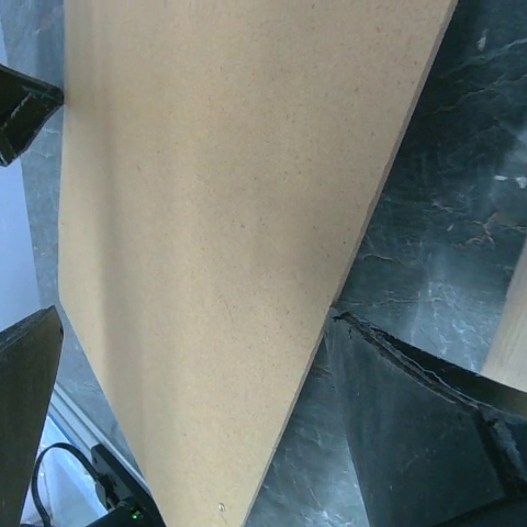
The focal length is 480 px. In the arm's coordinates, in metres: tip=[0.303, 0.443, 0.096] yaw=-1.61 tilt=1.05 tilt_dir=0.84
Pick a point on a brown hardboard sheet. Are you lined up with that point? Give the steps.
Brown hardboard sheet: at (242, 99)
Spot straight below the gripper: (328, 277)
Offset right in the image ≈ -0.048 m
Offset up in the image ≈ 0.067 m
Image right, in the arm's axes = (cos(yaw), sin(yaw)) = (cos(-1.61), sin(-1.61)) = (-0.039, -0.999)
Image up, in the arm's axes = (-sin(yaw), cos(yaw)) = (0.999, -0.039)
Move = offset right * image right + offset up * image up = -0.048 * (-0.039, -0.999) + 0.067 * (0.999, -0.039) = (0.069, 0.045) m
Target = tip + move = (0.303, 0.443) + (0.069, 0.045) = (0.372, 0.488) m
Distance to move = sqrt(0.069^2 + 0.045^2) = 0.082 m
Lined up (within 0.02 m)? 0.082 >= 0.02, so no
